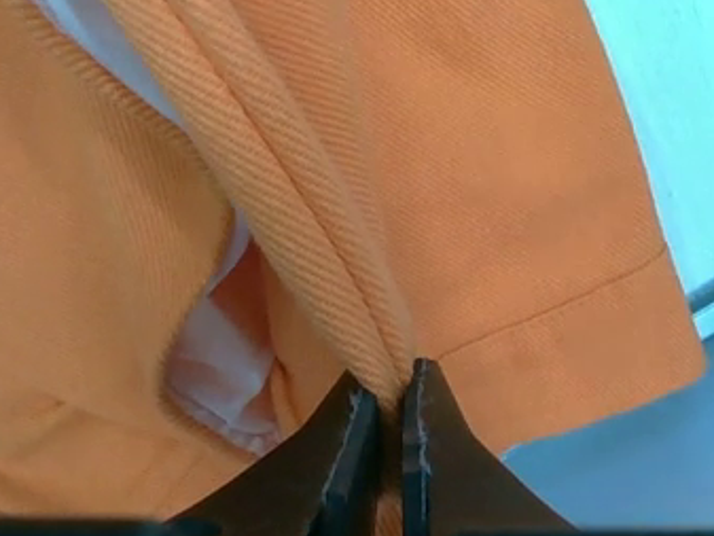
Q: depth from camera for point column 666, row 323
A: approximately 20.8 centimetres
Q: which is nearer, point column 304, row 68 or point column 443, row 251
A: point column 304, row 68
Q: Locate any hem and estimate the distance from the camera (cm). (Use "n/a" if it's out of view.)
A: column 575, row 350, 20.4 centimetres
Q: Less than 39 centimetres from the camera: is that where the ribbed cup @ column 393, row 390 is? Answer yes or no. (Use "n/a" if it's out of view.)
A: n/a
